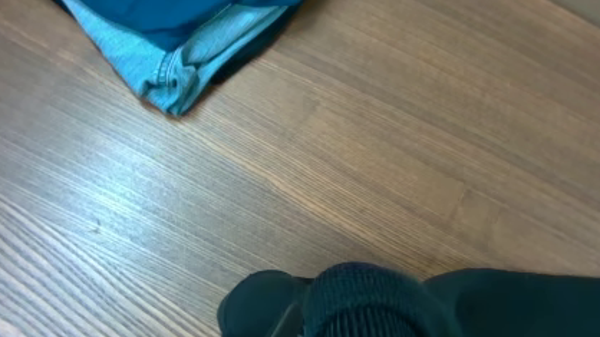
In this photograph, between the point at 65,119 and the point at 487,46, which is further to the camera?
the point at 487,46

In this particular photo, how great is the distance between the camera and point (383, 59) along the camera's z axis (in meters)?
0.479

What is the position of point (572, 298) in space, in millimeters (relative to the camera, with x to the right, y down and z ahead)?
(236, 113, 389)

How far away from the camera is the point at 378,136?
44.5 centimetres

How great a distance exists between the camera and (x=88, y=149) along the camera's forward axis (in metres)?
0.410

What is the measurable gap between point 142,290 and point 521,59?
445 millimetres

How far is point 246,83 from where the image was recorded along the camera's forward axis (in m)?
0.451

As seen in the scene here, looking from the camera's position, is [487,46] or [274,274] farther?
[487,46]

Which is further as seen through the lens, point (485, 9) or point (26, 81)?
point (485, 9)

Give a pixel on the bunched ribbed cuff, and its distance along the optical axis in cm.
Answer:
(361, 331), 7.7 cm

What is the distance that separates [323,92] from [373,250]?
16.0 cm

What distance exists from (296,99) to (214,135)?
0.281 ft

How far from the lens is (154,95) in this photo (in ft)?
1.359

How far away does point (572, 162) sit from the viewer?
18.06 inches

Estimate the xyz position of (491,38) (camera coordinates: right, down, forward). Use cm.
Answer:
(21.4, -14.6, 50.5)

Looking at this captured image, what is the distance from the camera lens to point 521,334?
377mm

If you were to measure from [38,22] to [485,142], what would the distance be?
17.65 inches

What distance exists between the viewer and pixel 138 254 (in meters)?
0.383
